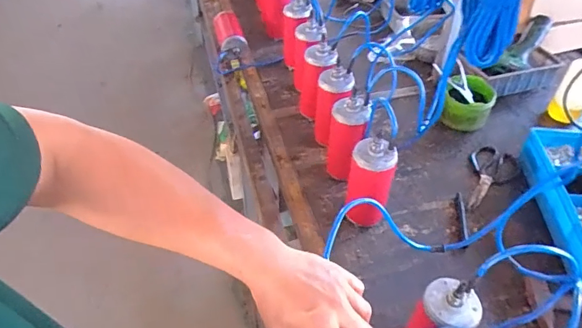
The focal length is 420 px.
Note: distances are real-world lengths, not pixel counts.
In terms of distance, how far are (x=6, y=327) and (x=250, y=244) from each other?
0.22 metres

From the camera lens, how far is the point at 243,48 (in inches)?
46.62

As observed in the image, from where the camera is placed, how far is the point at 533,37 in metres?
1.11

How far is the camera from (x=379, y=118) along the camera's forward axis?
102.8 cm

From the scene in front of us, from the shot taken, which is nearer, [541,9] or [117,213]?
[117,213]

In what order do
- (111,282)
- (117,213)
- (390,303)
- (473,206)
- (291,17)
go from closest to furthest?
(117,213), (390,303), (473,206), (291,17), (111,282)

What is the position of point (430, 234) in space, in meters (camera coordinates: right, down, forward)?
(0.267, 0.134, 0.810)

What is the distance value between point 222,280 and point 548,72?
1.14 meters

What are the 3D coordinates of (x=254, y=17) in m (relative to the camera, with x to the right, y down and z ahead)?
(-0.121, -0.488, 1.414)

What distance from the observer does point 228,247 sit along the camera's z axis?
1.417 ft

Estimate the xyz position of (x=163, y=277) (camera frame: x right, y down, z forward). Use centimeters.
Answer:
(-43.6, 38.7, 145.1)

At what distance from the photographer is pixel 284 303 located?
43.7cm

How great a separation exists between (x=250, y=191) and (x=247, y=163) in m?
0.08

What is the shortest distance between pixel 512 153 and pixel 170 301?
3.744 feet

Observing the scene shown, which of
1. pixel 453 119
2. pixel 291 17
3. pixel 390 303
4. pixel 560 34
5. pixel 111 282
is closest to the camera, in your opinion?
pixel 390 303

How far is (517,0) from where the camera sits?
0.57 metres

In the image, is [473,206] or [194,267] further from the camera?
[194,267]

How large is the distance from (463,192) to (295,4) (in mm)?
602

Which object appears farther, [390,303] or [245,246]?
[390,303]

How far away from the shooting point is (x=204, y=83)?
2.50 metres

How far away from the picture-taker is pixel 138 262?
1.45m

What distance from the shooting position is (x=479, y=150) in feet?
3.13

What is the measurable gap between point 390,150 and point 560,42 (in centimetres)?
88.4
